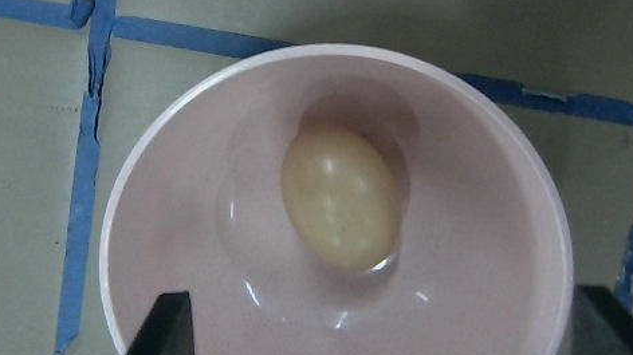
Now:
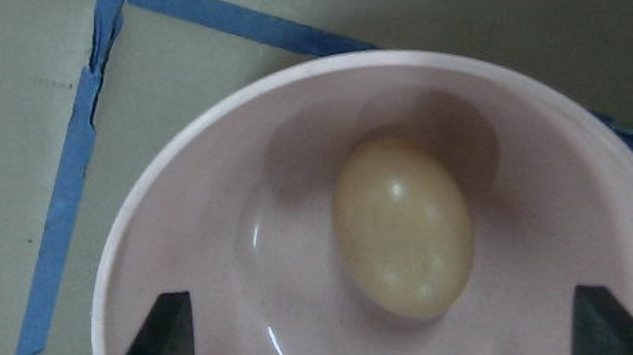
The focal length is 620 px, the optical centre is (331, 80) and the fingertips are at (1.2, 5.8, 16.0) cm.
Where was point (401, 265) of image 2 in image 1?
[341, 229]
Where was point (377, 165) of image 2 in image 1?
[314, 147]
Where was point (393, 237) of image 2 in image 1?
[332, 206]
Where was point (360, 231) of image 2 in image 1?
[306, 203]
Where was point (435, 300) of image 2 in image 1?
[372, 253]
